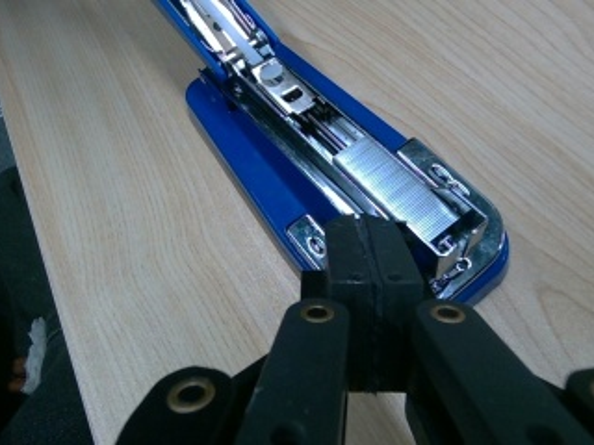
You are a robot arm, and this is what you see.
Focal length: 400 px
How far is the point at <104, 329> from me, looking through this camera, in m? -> 0.136m.
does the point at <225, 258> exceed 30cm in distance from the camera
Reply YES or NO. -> NO.
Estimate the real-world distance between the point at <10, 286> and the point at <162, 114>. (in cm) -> 13.7cm.
